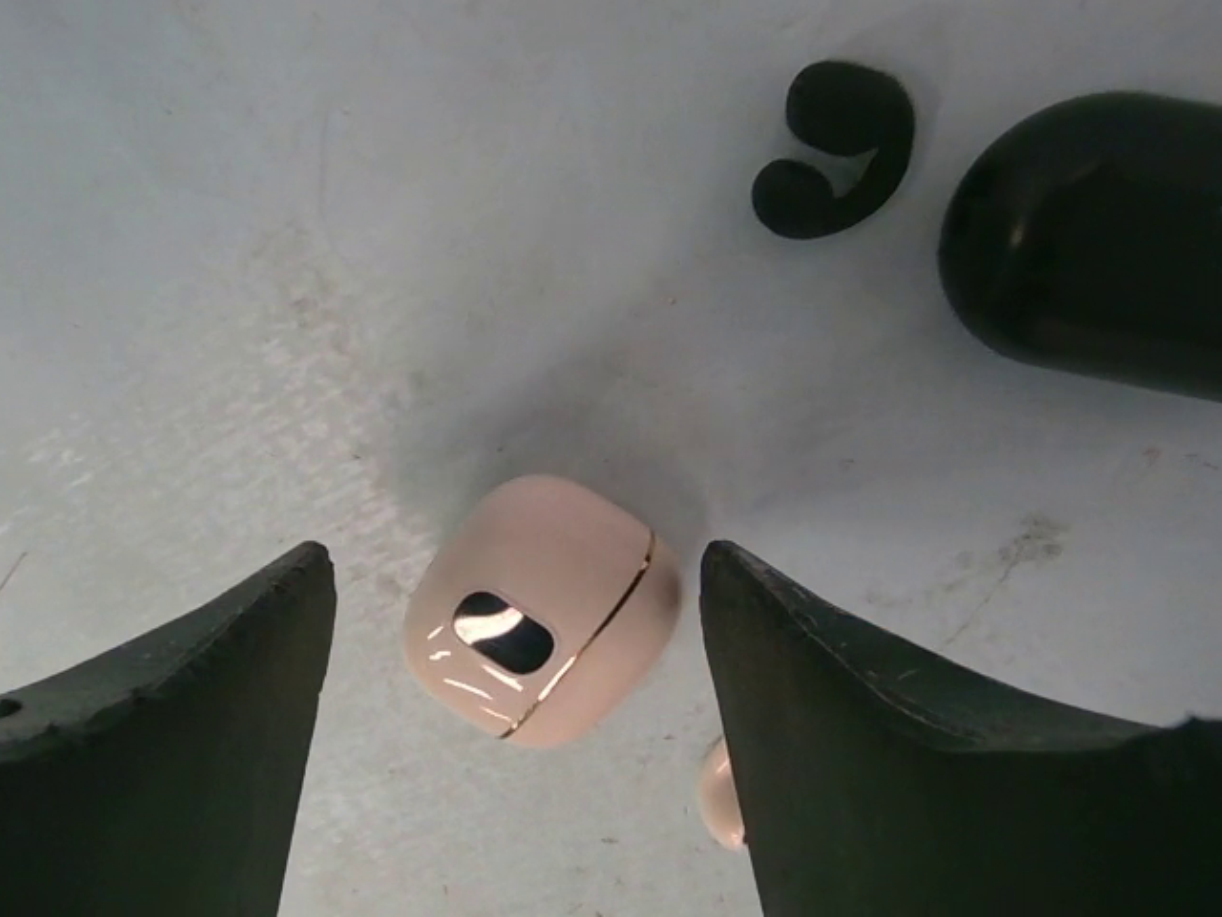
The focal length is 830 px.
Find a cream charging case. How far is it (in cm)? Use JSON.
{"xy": [541, 619], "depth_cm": 14.6}
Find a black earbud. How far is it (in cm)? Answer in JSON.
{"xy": [850, 109], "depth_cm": 12.2}
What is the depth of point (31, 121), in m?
0.15
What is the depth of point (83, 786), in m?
0.07
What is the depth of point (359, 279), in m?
0.15
